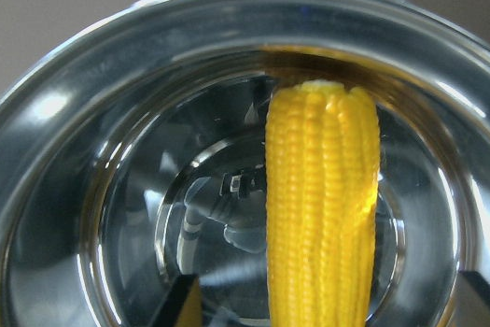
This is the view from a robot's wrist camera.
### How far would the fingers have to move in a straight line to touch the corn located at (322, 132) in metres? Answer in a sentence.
From the fingertips, the distance to the corn comes to 0.059 meters.

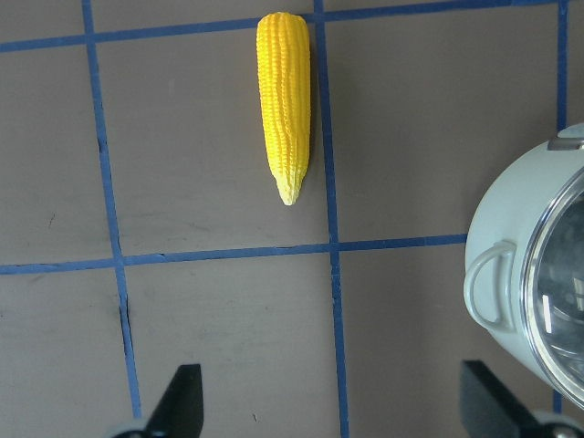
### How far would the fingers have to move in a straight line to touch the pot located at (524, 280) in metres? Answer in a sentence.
From the fingertips, the distance to the pot comes to 0.223 meters.

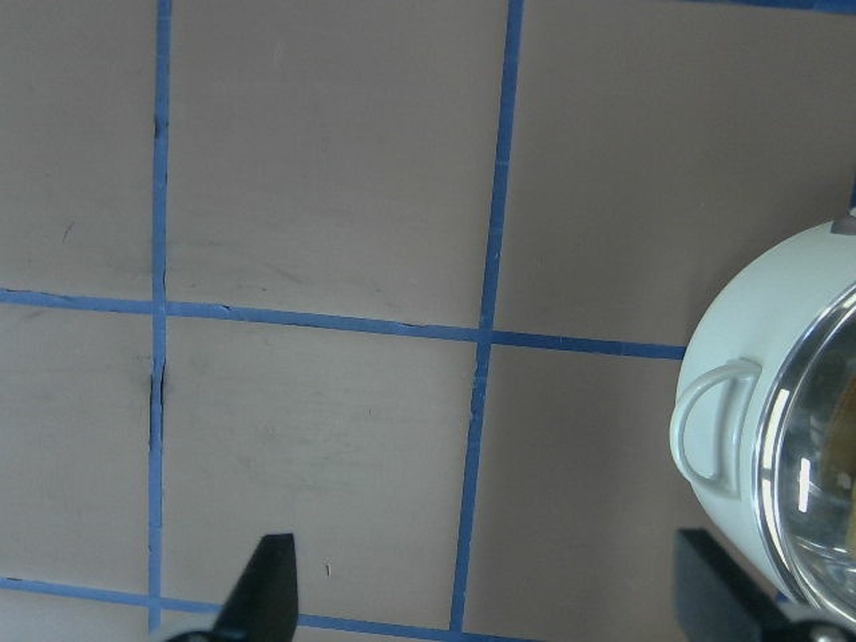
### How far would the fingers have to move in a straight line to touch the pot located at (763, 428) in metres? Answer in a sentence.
From the fingertips, the distance to the pot comes to 0.206 meters.

